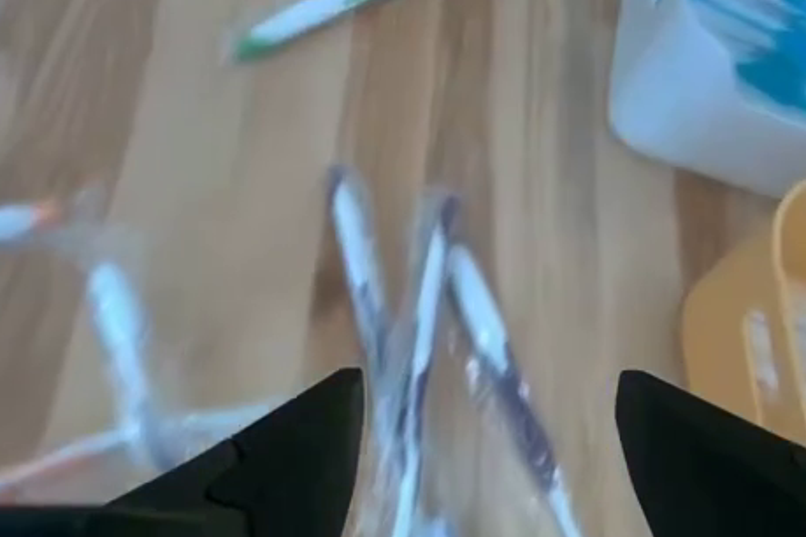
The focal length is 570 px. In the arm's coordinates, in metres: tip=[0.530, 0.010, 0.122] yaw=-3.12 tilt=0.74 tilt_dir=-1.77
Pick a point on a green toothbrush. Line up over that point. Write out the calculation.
Green toothbrush: at (290, 20)
Spot straight below the gripper: (404, 450)
Error right in the picture ≈ -0.061 m
Error up in the picture ≈ 0.202 m
Picture right, in the arm's axes = (cos(yaw), sin(yaw)) = (cos(-3.12), sin(-3.12)) = (-1.000, -0.022)
Picture up, in the arm's axes = (-sin(yaw), cos(yaw)) = (0.022, -1.000)
Move = error right × picture right + error up × picture up = -0.061 × (-1.000, -0.022) + 0.202 × (0.022, -1.000) = (0.065, -0.201) m
Goal = tip + move = (0.530, 0.010) + (0.065, -0.201) = (0.595, -0.191) m
Length of the move = √(0.065² + (-0.201)²) = 0.211 m
Lined up to begin with (within 0.02 m)? 0.211 ≥ 0.02, so no
